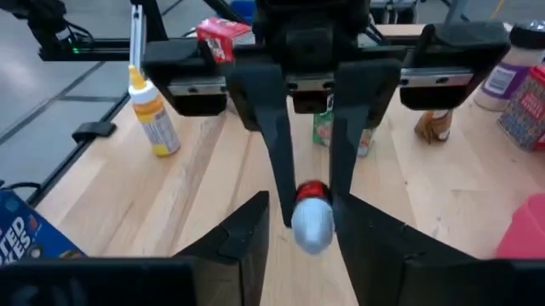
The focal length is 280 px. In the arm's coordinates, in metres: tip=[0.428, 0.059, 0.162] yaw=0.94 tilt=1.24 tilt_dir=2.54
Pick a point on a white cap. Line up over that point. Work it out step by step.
White cap: pixel (312, 225)
Going straight down, the gripper lands: below the image
Gap right in the image ≈ 0.004 m
Gap up in the image ≈ -0.004 m
Image right, in the arm's axes = (cos(yaw), sin(yaw)) = (cos(0.94), sin(0.94)) = (0.590, 0.808)
Image up, in the arm's axes = (-sin(yaw), cos(yaw)) = (-0.808, 0.590)
Move = gap right * image right + gap up * image up = 0.004 * (0.590, 0.808) + (-0.004) * (-0.808, 0.590) = (0.006, 0.001) m
Goal = tip + move = (0.428, 0.059) + (0.006, 0.001) = (0.434, 0.060) m
Distance to move = sqrt(0.006^2 + 0.001^2) = 0.006 m
Lined up before the move (within 0.02 m)? 0.006 < 0.02, so yes
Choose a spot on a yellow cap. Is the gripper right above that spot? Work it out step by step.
Yellow cap: pixel (134, 76)
Going straight down, the gripper lands: below the image
Gap right in the image ≈ -0.166 m
Gap up in the image ≈ 0.213 m
Image right, in the arm's axes = (cos(yaw), sin(yaw)) = (cos(0.94), sin(0.94)) = (0.590, 0.808)
Image up, in the arm's axes = (-sin(yaw), cos(yaw)) = (-0.808, 0.590)
Move = gap right * image right + gap up * image up = -0.166 * (0.590, 0.808) + 0.213 * (-0.808, 0.590) = (-0.270, -0.008) m
Goal = tip + move = (0.428, 0.059) + (-0.270, -0.008) = (0.158, 0.051) m
Distance to move = sqrt((-0.270)^2 + (-0.008)^2) = 0.270 m
Lined up (within 0.02 m)? 0.270 >= 0.02, so no
